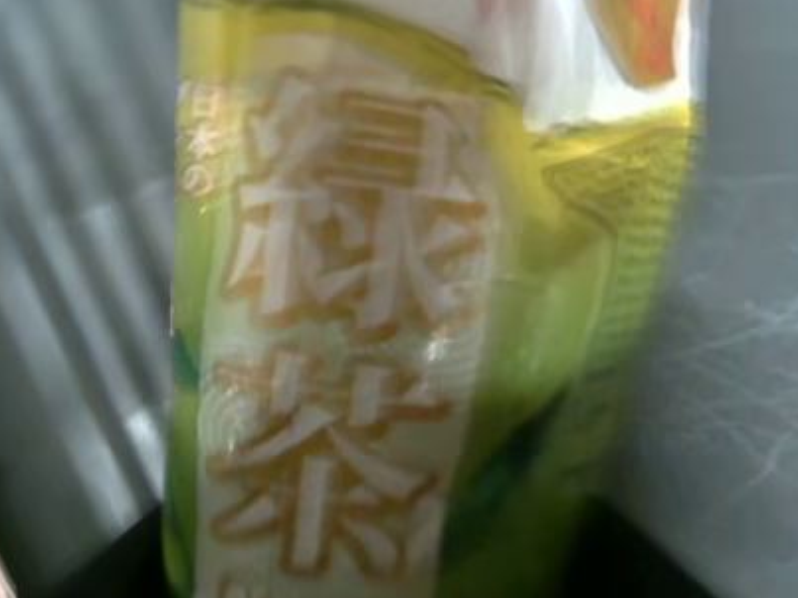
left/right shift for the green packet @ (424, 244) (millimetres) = 6 right
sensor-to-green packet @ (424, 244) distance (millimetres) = 61
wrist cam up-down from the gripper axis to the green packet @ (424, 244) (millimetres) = 51 up
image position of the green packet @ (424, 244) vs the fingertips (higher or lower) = higher
